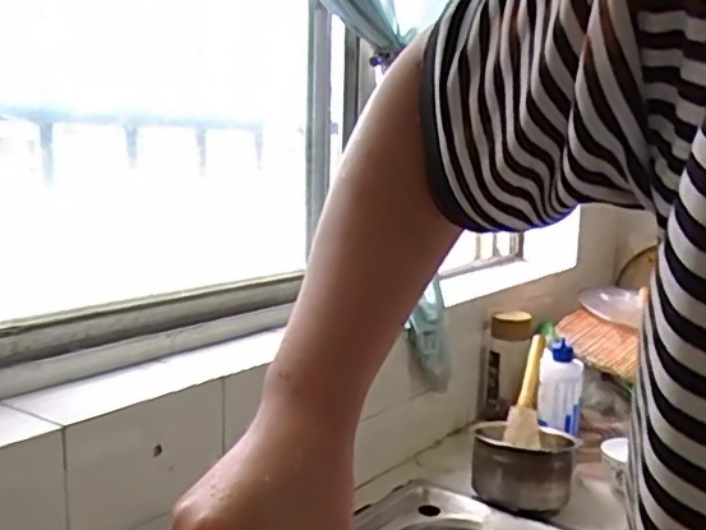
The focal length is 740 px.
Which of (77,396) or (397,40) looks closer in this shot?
(77,396)

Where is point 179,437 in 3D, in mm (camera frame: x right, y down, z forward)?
(-187, 186, 798)

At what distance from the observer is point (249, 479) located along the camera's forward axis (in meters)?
0.33

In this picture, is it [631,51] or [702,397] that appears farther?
[631,51]

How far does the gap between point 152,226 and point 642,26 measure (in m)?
0.89

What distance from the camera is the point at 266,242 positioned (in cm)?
127.0

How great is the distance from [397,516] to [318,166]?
545 millimetres

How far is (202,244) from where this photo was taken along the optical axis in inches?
45.16

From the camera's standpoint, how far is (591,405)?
1367 millimetres

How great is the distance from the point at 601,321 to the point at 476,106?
4.222 ft

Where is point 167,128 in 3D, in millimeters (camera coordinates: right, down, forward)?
(-248, -183, 989)

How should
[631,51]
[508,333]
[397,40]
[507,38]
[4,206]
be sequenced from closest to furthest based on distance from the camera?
[631,51], [507,38], [4,206], [397,40], [508,333]

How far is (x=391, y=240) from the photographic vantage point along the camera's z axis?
41.1 centimetres

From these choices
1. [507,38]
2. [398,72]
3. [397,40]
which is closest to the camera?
[507,38]

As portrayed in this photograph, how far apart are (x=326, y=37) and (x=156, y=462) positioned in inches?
28.00

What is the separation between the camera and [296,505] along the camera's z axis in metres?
0.34

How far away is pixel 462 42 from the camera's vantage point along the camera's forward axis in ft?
1.17

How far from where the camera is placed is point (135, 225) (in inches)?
40.75

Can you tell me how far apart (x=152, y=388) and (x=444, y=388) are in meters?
0.53

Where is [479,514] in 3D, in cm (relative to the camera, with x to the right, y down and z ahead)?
(17.4, 34.2, 101.5)

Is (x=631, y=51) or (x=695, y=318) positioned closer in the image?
(x=695, y=318)

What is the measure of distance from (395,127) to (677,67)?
0.19 m

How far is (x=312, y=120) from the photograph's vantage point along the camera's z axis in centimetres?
113.9
